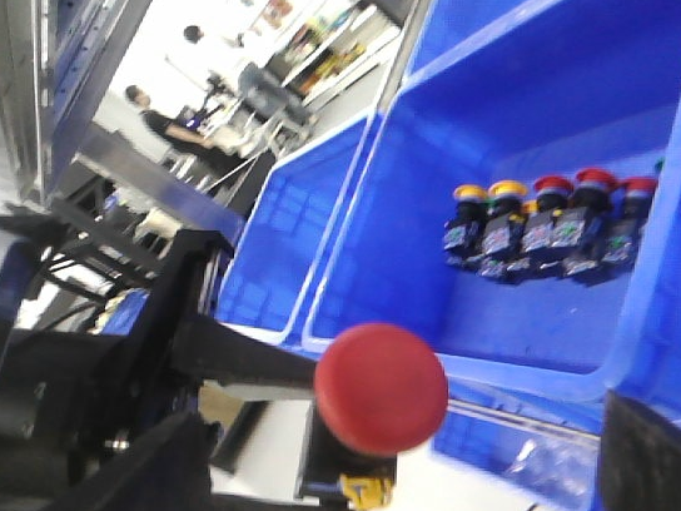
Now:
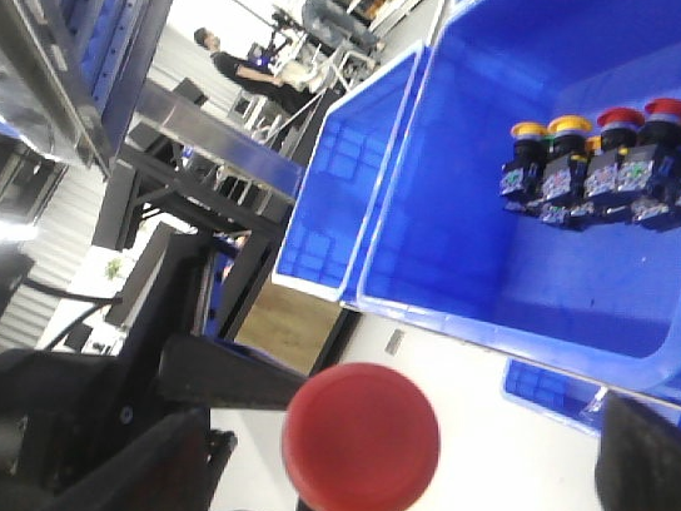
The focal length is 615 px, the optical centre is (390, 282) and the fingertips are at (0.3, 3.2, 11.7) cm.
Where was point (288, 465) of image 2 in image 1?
[320, 404]
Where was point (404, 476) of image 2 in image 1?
[421, 416]
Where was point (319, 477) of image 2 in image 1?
[351, 414]
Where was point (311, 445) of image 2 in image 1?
[342, 387]
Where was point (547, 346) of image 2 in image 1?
[499, 370]
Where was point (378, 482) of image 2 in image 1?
[400, 419]
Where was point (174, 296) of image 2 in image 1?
[181, 284]
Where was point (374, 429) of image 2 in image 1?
[396, 376]
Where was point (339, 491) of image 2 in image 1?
[368, 425]
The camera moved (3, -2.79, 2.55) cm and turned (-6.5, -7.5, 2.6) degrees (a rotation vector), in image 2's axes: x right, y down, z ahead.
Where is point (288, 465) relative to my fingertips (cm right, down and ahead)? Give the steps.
In image 1: (320, 404)
Lens distortion: small
Corrected for the turn = (320, 404) rotated by (6.5, 7.5, -2.6) degrees = (405, 333)
Shift in y = 333 − 465 = -132 px
Pixels from centre = 333 − 282 = 51 px
Depth = (focal length × move down − pixels from centre × move ahead) / shift = (615 × (-2.79) − 51 × 2.55) / (-132) = (-1715.85 − 130.05) / (-132) = -1845.9 / (-132) = 14.0 cm
Right of the camera = (x − centre x) × depth / focal length = (288 − 390) × 14.0 / 615 = -2.3 cm
Down from the camera = (y − centre y) × depth / focal length = (465 − 282) × 14.0 / 615 = 4.2 cm
Offset = (right, down, depth) − fingertips = (-2.3, 4.2, 14.0) − (0.3, 3.2, 11.7) = (-2.6, 1.0, 2.3) cm
Would closing now pinch that exact spot? no
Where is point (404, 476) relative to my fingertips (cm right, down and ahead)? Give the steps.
In image 1: (421, 416)
Lens distortion: small
Corrected for the turn = (421, 416) rotated by (6.5, 7.5, -2.6) degrees = (506, 342)
Shift in y = 342 − 476 = -134 px
Pixels from centre = 342 − 282 = 60 px
Depth = (focal length × move down − pixels from centre × move ahead) / shift = (615 × (-2.79) − 60 × 2.55) / (-134) = (-1715.85 − 153) / (-134) = -1868.85 / (-134) = 13.9 cm
Right of the camera = (x − centre x) × depth / focal length = (404 − 390) × 13.9 / 615 = 0.3 cm
Down from the camera = (y − centre y) × depth / focal length = (476 − 282) × 13.9 / 615 = 4.4 cm
Offset = (right, down, depth) − fingertips = (0.3, 4.4, 13.9) − (0.3, 3.2, 11.7) = (0.0, 1.2, 2.2) cm
Would closing now pinch that exact spot? no
